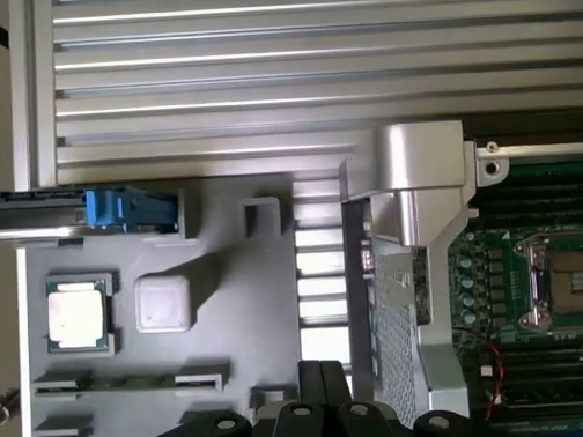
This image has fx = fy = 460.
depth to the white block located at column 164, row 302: 224 mm
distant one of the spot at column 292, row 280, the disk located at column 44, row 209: the spot at column 292, row 280
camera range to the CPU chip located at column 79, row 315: 350 mm
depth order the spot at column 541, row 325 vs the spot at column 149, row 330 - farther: the spot at column 541, row 325
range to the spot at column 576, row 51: 373 mm
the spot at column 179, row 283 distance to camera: 224 mm
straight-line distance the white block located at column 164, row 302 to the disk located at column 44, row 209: 73 mm
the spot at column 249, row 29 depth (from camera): 371 mm
